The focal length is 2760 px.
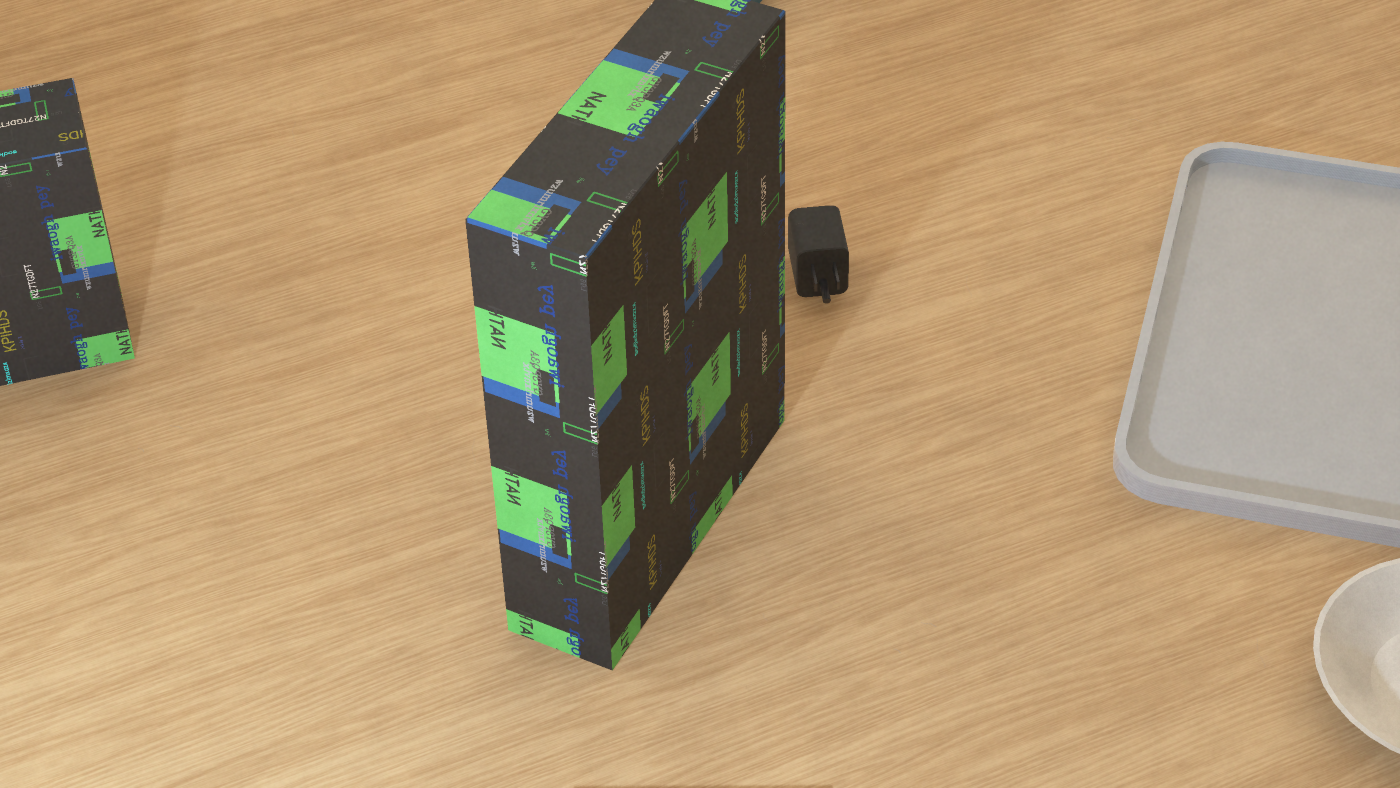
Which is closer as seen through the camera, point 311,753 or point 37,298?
point 311,753

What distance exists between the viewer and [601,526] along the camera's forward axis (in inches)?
52.45

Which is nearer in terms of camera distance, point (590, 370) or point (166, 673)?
point (590, 370)

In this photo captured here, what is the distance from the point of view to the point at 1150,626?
142.2cm

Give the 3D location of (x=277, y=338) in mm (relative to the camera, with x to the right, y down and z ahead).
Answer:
(-243, -32, 1590)

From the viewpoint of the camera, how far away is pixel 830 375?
1559 mm

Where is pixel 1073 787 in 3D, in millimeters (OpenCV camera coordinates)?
(182, 192, 1349)

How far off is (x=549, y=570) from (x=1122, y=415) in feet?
1.126

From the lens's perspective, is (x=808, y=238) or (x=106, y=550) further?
(x=808, y=238)

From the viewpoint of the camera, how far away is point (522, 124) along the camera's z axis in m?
1.726

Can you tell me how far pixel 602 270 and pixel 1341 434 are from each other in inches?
19.32

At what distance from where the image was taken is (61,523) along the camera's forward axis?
1.489 m

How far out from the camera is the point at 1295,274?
1608 millimetres

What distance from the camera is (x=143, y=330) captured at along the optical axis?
1598 millimetres

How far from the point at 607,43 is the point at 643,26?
458 millimetres

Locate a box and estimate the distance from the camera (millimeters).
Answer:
(634, 319), 1285 millimeters

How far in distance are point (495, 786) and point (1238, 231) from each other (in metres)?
0.580

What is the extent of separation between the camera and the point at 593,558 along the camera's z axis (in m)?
1.352
